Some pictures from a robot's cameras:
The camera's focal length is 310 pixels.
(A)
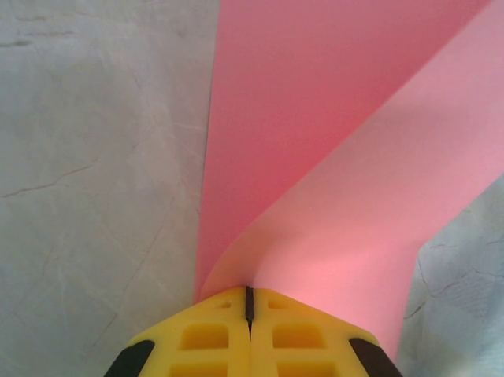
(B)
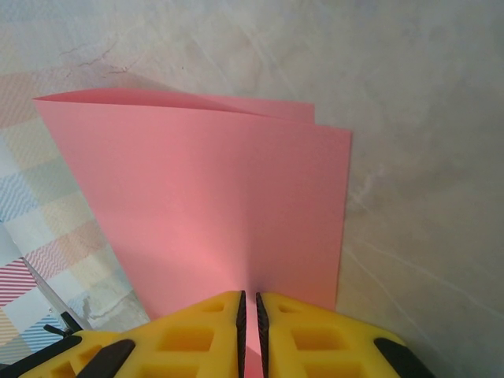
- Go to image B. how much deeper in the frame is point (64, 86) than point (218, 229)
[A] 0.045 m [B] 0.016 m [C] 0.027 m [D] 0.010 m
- C
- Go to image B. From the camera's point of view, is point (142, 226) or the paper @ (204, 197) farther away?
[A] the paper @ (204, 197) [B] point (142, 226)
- B
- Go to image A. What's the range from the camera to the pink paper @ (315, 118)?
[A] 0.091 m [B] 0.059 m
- A
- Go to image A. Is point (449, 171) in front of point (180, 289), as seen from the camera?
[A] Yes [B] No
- B
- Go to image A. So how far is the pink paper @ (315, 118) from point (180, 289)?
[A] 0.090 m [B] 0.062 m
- B
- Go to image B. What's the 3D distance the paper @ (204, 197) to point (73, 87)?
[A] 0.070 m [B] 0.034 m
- A
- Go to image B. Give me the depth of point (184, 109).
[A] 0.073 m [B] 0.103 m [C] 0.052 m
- A
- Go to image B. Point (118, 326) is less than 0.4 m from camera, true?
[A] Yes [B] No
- A
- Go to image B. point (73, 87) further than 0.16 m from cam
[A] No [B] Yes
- A
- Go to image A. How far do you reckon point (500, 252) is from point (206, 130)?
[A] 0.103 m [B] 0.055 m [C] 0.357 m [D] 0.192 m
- D
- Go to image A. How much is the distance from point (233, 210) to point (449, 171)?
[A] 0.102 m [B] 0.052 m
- A
